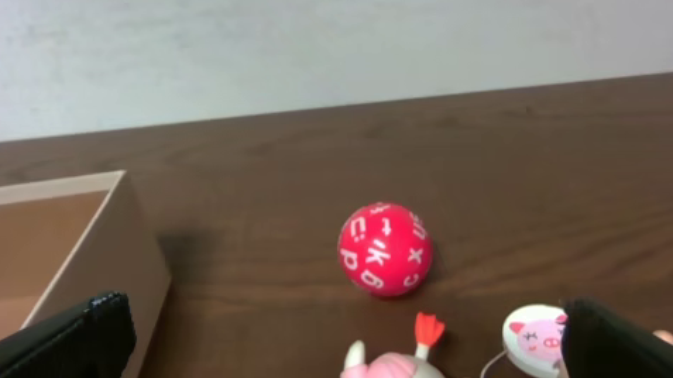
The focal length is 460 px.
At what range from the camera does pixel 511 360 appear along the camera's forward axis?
10.59 inches

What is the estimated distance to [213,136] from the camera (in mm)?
582

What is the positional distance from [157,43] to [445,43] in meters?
0.363

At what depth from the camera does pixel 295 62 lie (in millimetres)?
580

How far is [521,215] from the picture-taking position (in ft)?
1.236

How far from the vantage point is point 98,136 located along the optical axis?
63.2cm

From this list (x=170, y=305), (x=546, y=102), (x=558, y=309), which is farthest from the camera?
(x=546, y=102)

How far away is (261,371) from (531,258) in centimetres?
20.3

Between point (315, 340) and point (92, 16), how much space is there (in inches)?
19.47

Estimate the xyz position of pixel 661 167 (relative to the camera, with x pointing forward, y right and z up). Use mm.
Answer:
(404, 292, 20)

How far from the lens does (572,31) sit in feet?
1.793

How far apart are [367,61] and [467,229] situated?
0.957 ft

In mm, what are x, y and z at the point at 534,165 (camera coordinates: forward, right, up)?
(433, 189, 22)

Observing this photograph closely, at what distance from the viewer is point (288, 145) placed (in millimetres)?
533

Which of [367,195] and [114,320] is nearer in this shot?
[114,320]

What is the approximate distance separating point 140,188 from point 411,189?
290mm

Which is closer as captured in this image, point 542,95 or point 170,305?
point 170,305

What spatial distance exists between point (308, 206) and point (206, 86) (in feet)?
0.900

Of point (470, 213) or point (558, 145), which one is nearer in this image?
point (470, 213)

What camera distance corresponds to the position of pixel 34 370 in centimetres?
7.0

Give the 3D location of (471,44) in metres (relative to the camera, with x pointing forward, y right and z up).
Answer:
(0.560, 0.169, 0.181)

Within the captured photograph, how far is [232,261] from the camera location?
37.7cm

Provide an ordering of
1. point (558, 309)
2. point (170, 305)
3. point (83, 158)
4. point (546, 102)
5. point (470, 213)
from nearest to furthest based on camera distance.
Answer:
1. point (558, 309)
2. point (170, 305)
3. point (470, 213)
4. point (546, 102)
5. point (83, 158)
